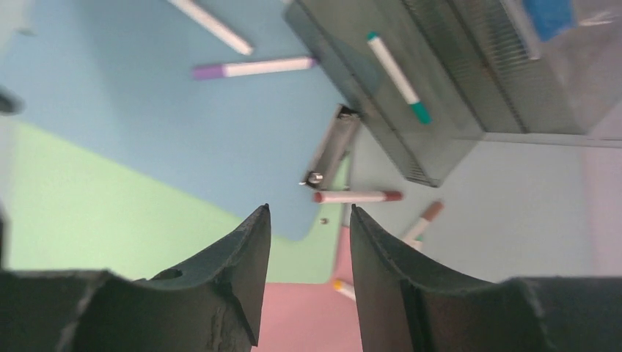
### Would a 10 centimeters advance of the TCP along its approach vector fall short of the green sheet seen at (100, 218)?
No

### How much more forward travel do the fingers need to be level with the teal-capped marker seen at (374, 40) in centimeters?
Around 24.7 centimeters

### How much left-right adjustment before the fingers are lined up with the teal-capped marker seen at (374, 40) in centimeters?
Right: 6.8 centimeters

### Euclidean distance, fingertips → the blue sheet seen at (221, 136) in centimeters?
Around 19.9 centimeters

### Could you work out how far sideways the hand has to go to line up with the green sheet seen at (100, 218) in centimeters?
Left: 19.9 centimeters

